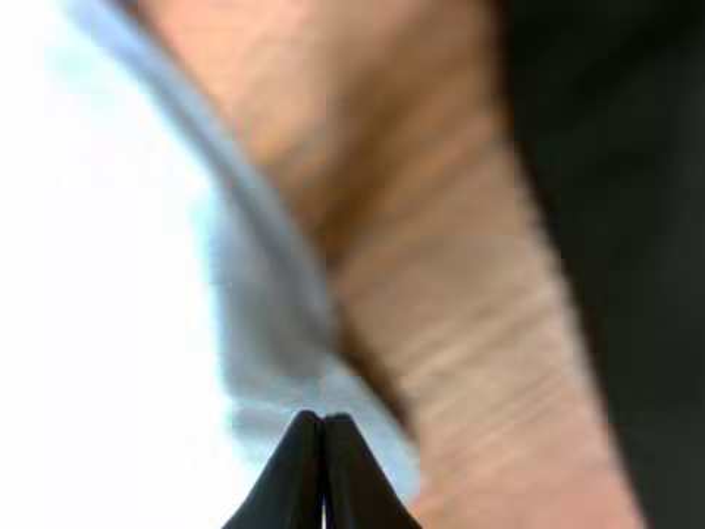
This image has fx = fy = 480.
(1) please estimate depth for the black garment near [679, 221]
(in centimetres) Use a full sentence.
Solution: In camera coordinates, the black garment near [679, 221] has a depth of 10.0cm.
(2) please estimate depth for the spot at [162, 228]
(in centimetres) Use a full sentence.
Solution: In camera coordinates, the spot at [162, 228] has a depth of 11.1cm.
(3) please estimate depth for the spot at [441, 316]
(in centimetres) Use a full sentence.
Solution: In camera coordinates, the spot at [441, 316] has a depth of 11.6cm.
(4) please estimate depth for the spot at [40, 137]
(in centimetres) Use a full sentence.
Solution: In camera coordinates, the spot at [40, 137] has a depth of 10.4cm.
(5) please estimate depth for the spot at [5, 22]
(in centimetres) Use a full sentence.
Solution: In camera coordinates, the spot at [5, 22] has a depth of 9.4cm.
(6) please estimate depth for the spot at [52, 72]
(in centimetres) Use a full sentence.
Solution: In camera coordinates, the spot at [52, 72] has a depth of 9.8cm.
